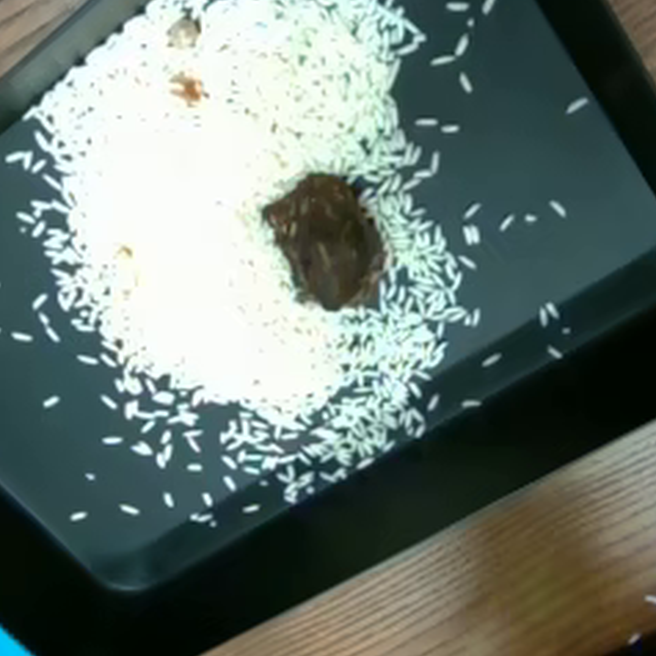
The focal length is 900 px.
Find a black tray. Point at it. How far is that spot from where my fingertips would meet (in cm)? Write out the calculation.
Where the fingertips would meet: pixel (279, 645), depth ≈ 9.5 cm
Black tray: pixel (119, 593), depth ≈ 35.6 cm
Ahead = object depth - fingertip depth = 35.6 - 9.5 = 26.1 cm
Right of the fingertips ≈ -6.4 cm
Down from the fingertips ≈ 7.6 cm
Straight-line distance = √(ahead² + right² + down²) = √(26.1² + (-6.4)² + 7.6²) = 27.9 cm
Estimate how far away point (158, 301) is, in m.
0.30
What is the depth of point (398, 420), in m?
0.32
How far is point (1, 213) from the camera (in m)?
0.29
